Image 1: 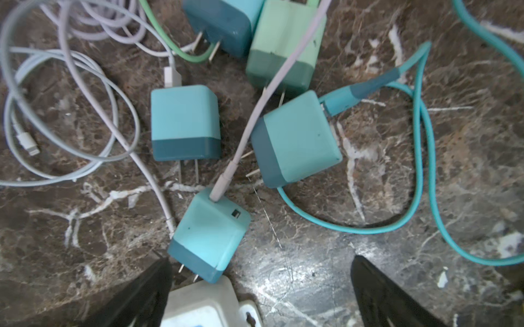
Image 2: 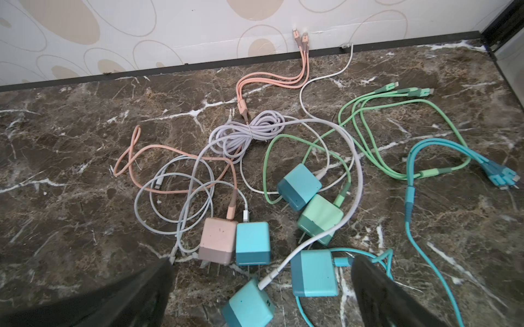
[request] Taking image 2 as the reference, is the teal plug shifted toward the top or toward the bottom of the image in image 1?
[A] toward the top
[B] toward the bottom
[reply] [A] toward the top
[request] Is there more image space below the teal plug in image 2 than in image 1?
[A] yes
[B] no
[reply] [B] no
